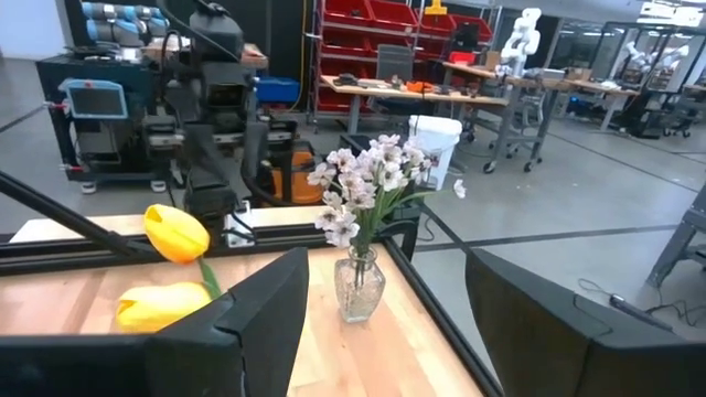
From this vantage point, how far off is point x=690, y=331 (centimetres)? Leave out the unit. 190
Give me the direct distance from point x=344, y=29 to point x=690, y=331. [centimetres] Leave out the unit. 373
camera to point x=489, y=179 distance pls
[centimetres] Leave out the unit. 362
Looking at this photo, is point x=1, y=28 or point x=107, y=65 farther from where the picture was taken? point x=1, y=28
